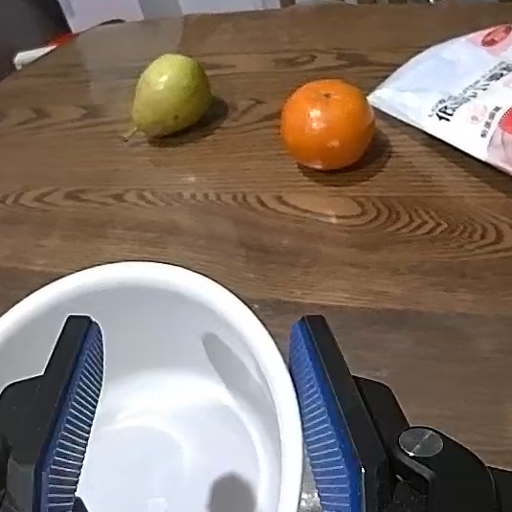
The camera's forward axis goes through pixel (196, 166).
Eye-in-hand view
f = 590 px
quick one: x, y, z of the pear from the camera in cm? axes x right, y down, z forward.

-1.3, -5.9, 42.4

